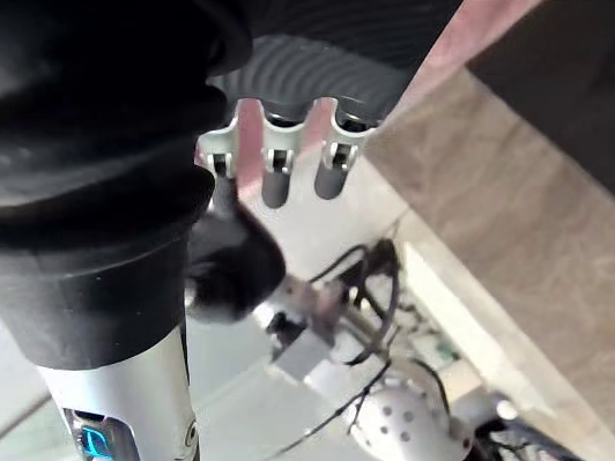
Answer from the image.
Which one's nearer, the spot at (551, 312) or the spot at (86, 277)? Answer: The spot at (86, 277).
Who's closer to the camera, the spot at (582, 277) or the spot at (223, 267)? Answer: The spot at (223, 267).
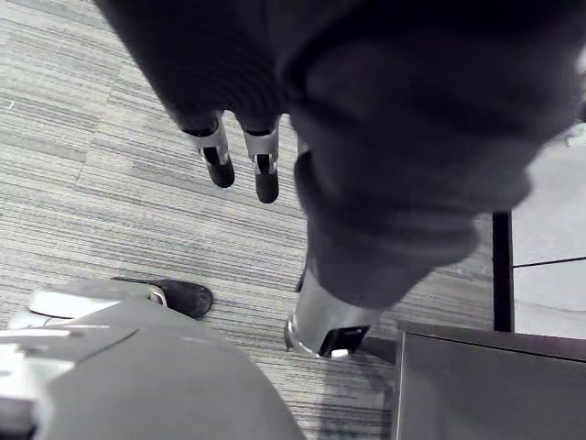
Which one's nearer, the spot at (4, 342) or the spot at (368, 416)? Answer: The spot at (4, 342).
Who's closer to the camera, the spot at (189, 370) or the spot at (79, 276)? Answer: The spot at (189, 370).
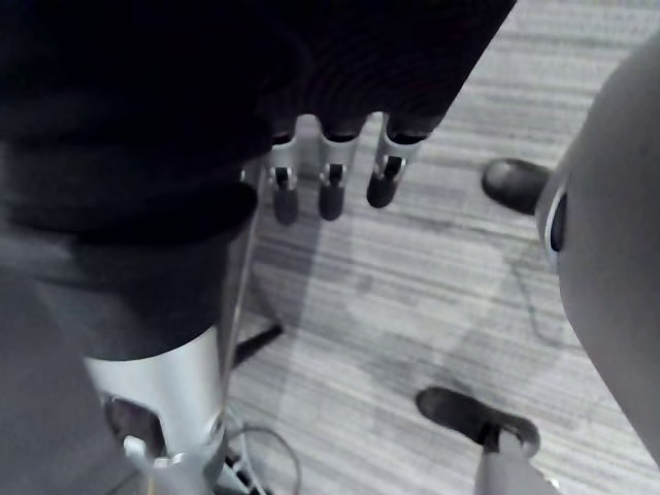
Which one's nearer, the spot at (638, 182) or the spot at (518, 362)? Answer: The spot at (638, 182).
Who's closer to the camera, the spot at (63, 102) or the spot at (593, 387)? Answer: The spot at (63, 102).
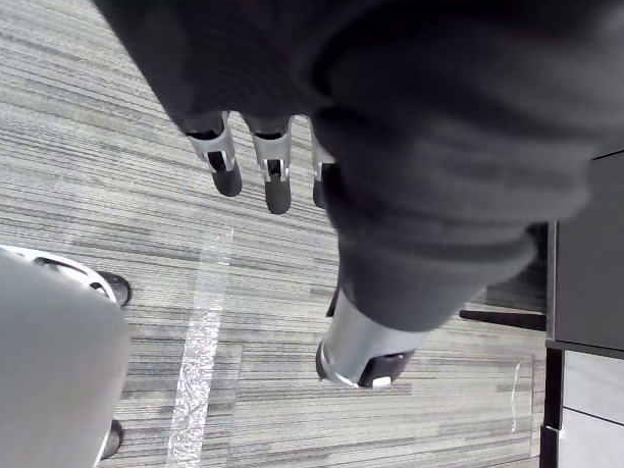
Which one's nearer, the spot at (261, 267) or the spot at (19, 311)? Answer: The spot at (19, 311).
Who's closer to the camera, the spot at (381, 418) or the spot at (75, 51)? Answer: The spot at (75, 51).
